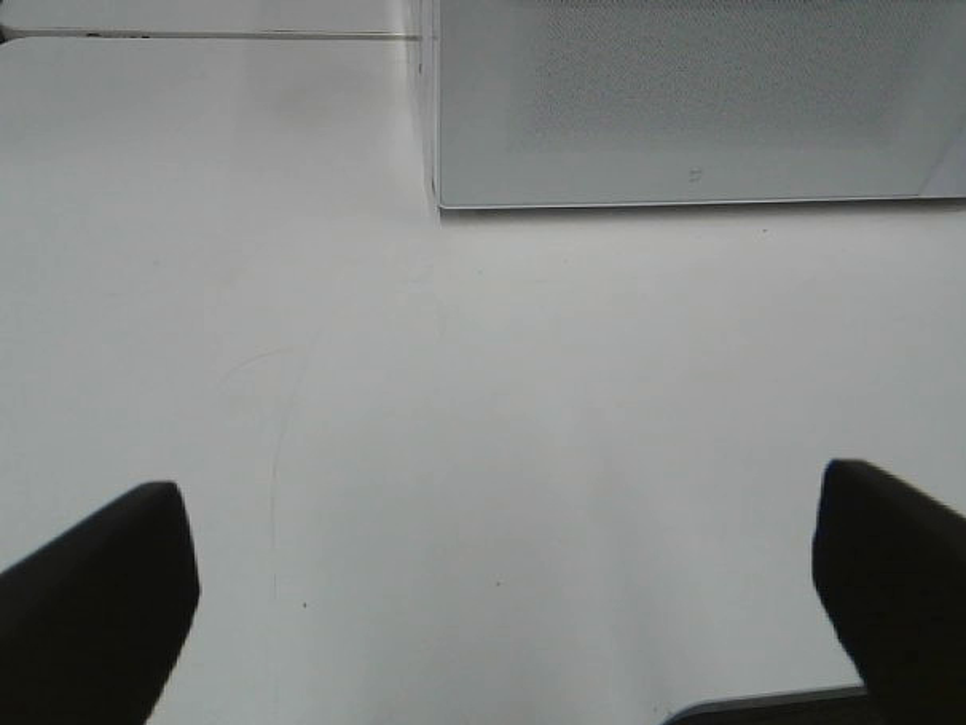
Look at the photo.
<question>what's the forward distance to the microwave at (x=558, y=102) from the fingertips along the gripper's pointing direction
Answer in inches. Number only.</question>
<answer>15.3</answer>
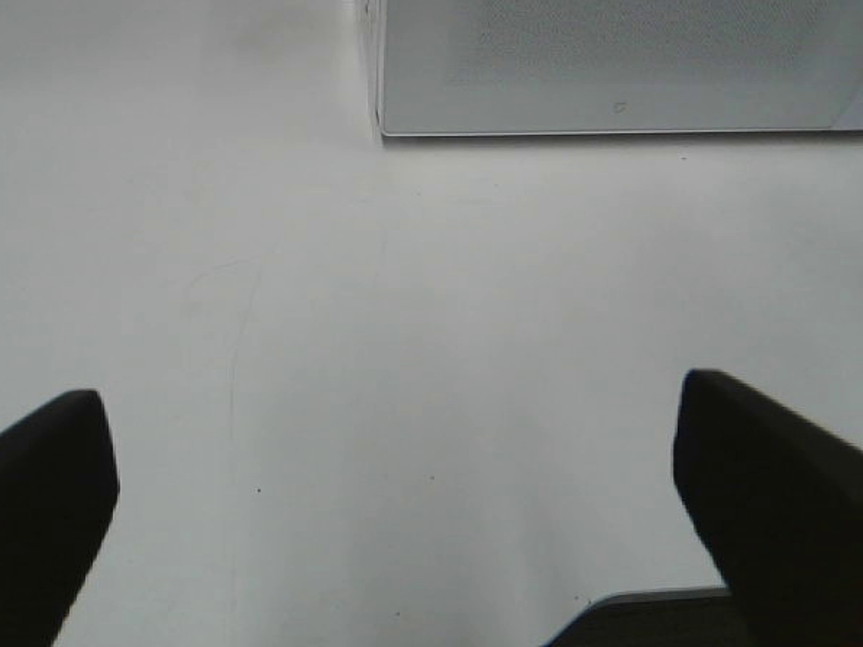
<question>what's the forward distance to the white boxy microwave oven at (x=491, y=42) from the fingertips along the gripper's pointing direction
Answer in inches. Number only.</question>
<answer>15.5</answer>
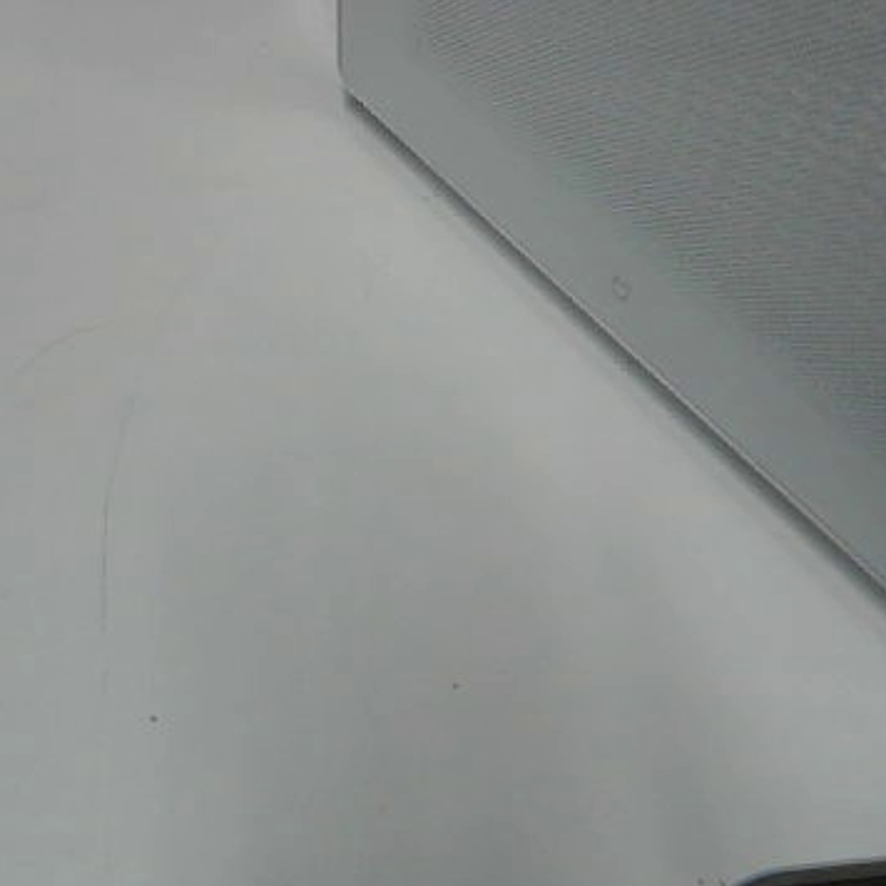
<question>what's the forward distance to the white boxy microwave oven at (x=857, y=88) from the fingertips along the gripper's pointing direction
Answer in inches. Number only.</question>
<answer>8.2</answer>
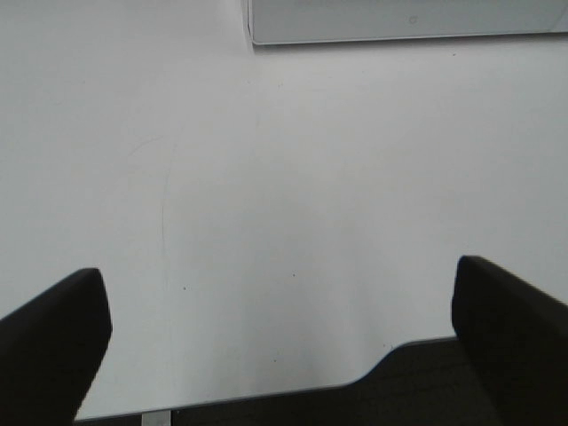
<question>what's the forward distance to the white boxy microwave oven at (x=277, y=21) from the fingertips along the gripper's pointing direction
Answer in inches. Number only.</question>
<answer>15.0</answer>
